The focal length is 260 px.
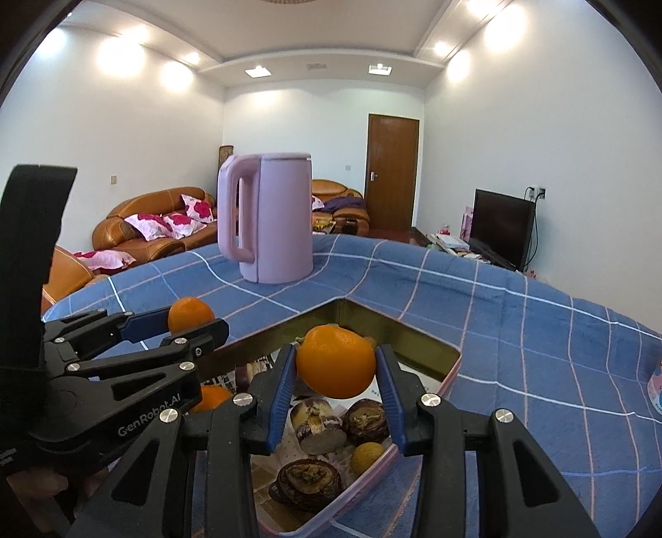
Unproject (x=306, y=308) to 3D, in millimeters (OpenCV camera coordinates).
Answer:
(-36, 32, 345)

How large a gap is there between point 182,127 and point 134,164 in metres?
1.12

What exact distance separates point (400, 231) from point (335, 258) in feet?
13.66

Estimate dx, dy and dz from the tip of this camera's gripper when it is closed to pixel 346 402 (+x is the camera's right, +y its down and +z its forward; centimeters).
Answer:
(1.0, 6.4, 7.2)

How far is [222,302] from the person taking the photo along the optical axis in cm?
34.1

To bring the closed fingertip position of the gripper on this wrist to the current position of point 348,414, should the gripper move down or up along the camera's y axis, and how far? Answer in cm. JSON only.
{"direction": "down", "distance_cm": 5.8}

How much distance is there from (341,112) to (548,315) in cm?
444.4

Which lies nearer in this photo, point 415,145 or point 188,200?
point 188,200

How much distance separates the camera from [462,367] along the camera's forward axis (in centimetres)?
24.0

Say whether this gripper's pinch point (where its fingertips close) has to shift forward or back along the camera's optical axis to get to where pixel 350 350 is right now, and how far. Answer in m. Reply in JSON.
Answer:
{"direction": "back", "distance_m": 0.020}

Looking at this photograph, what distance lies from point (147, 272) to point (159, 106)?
11.377ft

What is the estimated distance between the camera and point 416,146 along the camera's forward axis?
12.327ft

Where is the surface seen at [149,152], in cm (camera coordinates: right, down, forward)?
(-228.0, -163.9, 221.3)

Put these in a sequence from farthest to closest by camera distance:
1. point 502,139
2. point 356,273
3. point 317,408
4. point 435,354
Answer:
1. point 502,139
2. point 356,273
3. point 435,354
4. point 317,408

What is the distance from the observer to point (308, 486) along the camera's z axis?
0.11 meters

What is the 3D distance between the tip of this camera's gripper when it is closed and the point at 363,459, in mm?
76

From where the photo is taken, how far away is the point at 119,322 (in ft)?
0.40

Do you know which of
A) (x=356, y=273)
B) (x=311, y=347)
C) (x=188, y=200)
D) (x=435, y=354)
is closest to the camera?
(x=311, y=347)

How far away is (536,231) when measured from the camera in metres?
1.22

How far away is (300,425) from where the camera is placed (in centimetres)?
14.9

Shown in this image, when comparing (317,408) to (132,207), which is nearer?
(317,408)

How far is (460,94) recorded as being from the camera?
208.3 centimetres

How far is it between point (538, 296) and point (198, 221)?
2843 millimetres

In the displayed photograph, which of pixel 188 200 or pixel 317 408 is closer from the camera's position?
pixel 317 408

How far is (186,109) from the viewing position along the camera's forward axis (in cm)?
263.6

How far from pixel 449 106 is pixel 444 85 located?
43.0 centimetres

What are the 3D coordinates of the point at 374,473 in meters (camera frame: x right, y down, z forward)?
(0.022, 0.101, 0.108)
